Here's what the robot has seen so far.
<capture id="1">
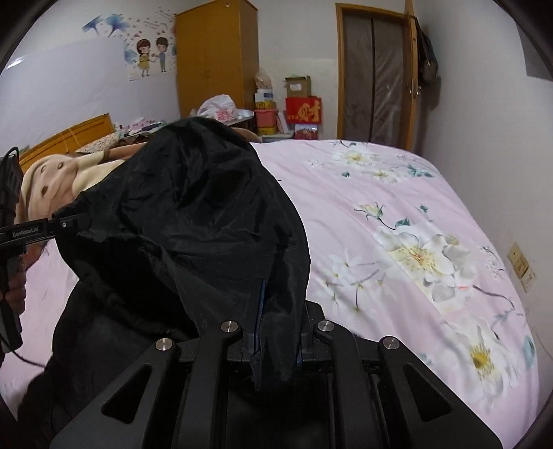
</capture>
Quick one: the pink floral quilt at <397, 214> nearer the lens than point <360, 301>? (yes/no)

No

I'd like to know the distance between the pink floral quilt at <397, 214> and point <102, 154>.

About 1020 mm, straight-line.

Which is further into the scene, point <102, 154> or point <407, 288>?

Point <102, 154> is further.

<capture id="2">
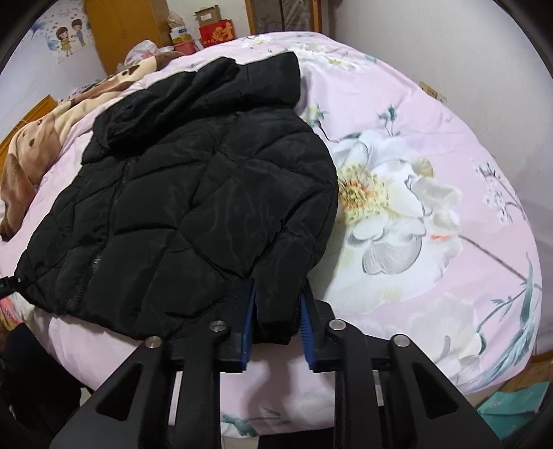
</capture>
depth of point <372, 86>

The depth is 283 mm.

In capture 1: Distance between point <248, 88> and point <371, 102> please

It comes to 1551 mm.

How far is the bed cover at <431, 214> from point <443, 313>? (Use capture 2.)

About 91 mm apart.

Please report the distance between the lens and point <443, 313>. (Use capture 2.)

Depth: 97 mm.

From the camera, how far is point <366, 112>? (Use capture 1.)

Depth: 2266 mm.

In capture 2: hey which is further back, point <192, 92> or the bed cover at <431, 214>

Point <192, 92> is the more distant one.

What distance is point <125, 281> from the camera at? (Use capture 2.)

Its depth is about 148 mm.

